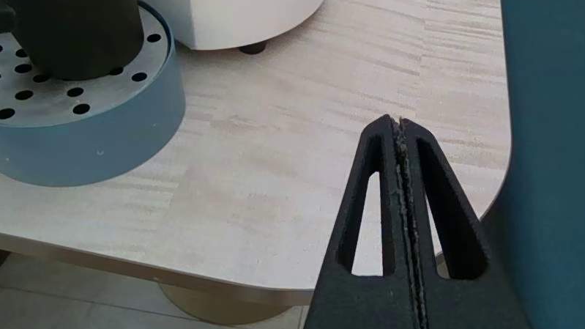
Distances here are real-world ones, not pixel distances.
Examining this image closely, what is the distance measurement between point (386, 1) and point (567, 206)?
41.1 centimetres

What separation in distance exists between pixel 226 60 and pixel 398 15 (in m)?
0.149

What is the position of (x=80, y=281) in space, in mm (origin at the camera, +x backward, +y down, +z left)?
(-1079, 250, 450)

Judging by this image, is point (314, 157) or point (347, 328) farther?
point (314, 157)

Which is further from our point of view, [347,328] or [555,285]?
[555,285]

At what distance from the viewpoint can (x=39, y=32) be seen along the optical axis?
238 millimetres

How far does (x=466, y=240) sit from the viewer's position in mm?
89

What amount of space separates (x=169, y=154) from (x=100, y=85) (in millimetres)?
55

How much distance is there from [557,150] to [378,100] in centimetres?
48.5

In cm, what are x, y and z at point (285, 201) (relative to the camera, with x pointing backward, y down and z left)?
(-26.8, 2.1, 0.3)

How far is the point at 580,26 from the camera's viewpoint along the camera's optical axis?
855mm

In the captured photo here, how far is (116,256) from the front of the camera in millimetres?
246

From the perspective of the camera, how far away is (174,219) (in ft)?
0.859

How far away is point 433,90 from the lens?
32.6 centimetres

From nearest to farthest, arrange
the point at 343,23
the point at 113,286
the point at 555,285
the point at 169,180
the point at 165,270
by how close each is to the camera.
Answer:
the point at 165,270
the point at 169,180
the point at 343,23
the point at 555,285
the point at 113,286

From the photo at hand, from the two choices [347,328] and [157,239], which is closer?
[347,328]

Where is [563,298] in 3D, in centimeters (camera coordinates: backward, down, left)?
(-52.3, 16.0, -32.1)

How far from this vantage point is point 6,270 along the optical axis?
1105 mm

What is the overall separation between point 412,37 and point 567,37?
0.650 meters

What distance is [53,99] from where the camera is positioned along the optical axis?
25.4 cm

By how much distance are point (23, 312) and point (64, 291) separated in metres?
0.082

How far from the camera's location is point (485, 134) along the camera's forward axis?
0.985 ft

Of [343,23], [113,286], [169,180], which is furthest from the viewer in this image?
[113,286]
